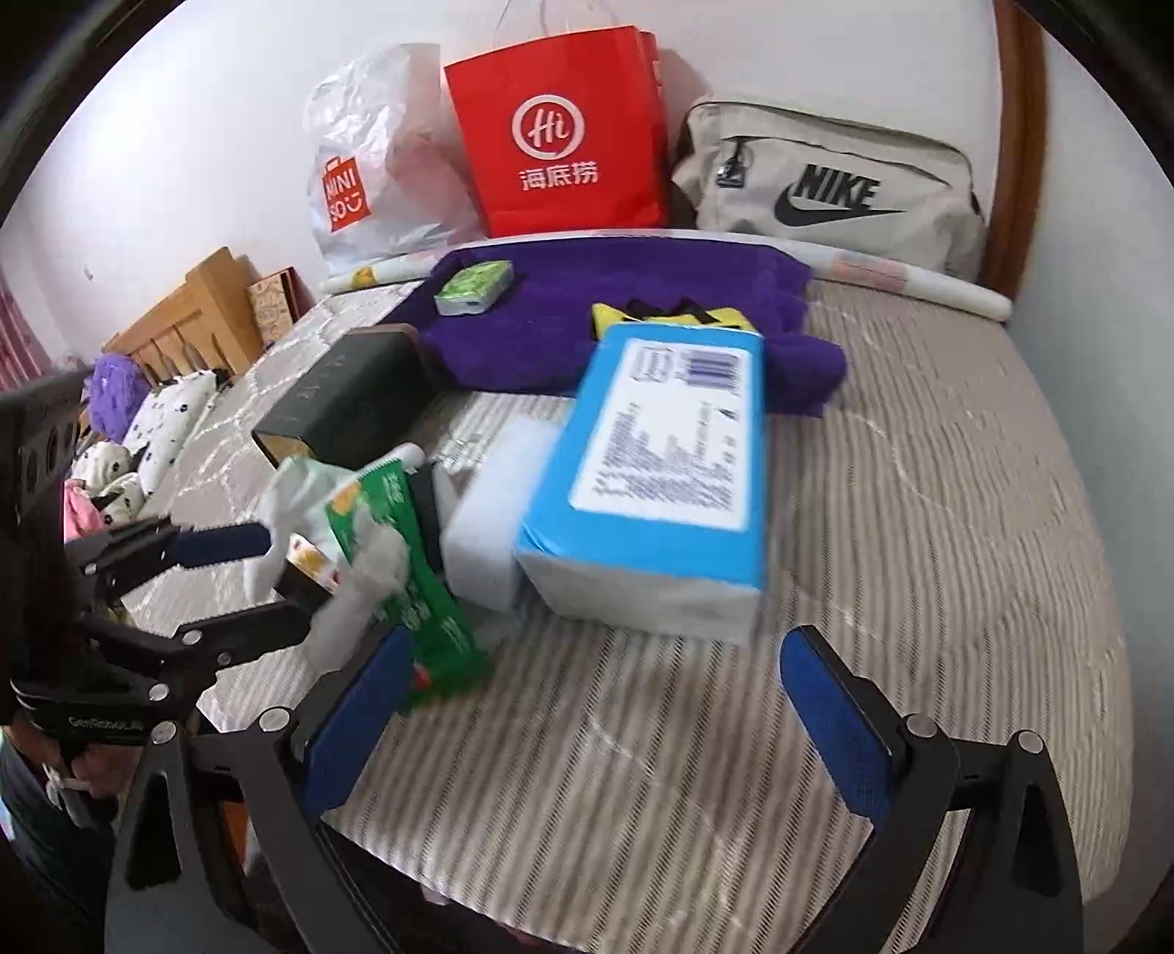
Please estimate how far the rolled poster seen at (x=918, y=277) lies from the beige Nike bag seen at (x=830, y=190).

12.5 cm

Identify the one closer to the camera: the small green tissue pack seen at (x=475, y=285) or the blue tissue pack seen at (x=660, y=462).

The blue tissue pack

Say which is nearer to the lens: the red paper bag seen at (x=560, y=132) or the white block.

The white block

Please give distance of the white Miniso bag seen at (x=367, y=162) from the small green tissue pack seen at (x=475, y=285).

26.7 cm

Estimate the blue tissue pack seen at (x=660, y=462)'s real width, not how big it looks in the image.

8.7 cm

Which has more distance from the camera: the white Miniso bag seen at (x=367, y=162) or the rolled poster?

The white Miniso bag

